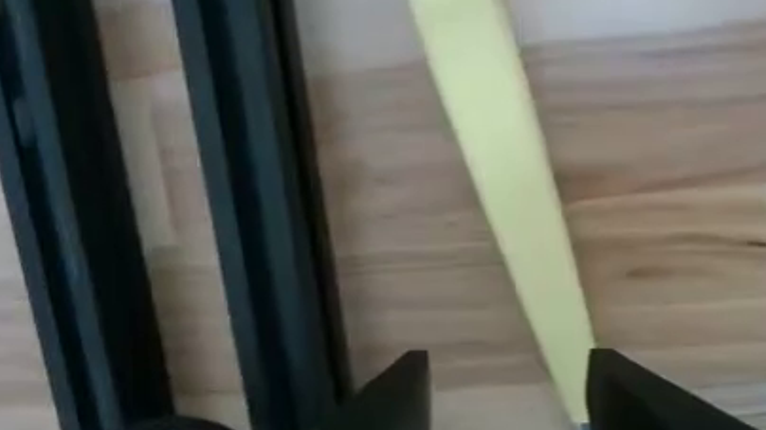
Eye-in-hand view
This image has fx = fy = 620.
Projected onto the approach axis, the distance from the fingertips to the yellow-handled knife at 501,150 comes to 0.045 m.
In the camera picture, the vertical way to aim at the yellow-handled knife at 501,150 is up.
